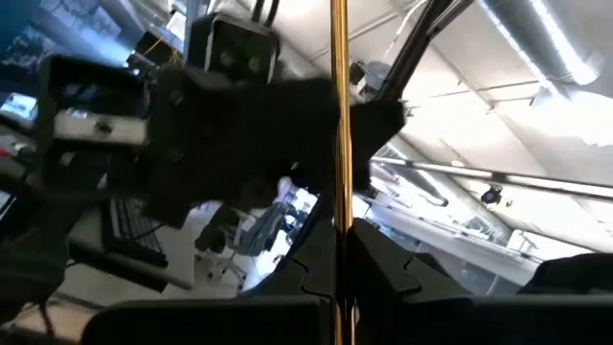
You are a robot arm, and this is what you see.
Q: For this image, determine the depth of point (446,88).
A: 3.25 meters
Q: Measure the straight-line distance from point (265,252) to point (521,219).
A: 3.84 meters
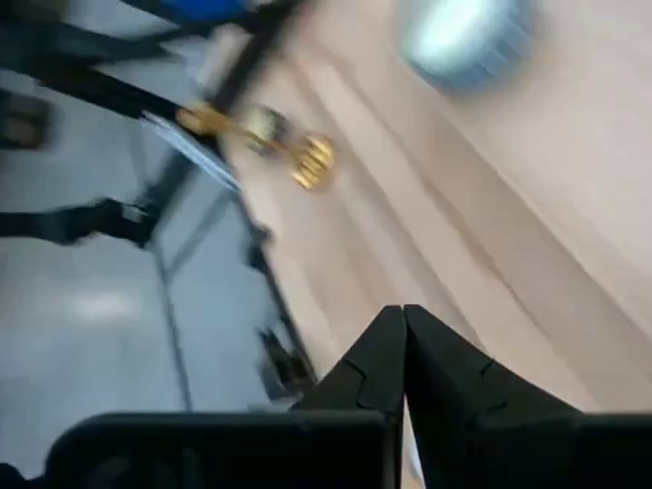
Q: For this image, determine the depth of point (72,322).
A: 3.71 meters
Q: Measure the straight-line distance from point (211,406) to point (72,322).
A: 2.23 meters
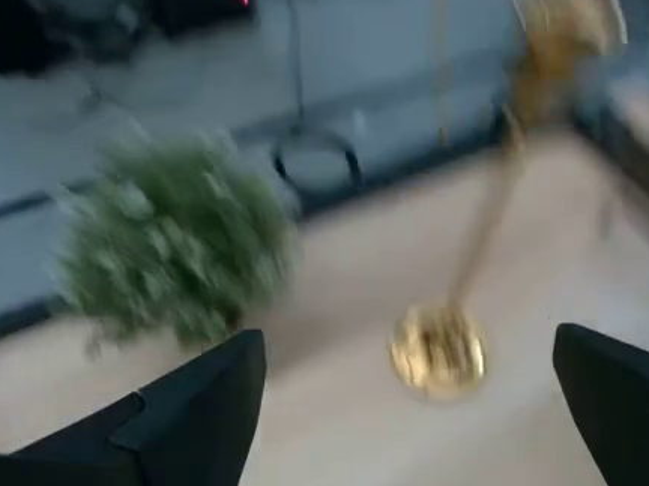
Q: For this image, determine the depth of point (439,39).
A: 2.44 meters
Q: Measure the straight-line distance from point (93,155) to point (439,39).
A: 1.69 meters
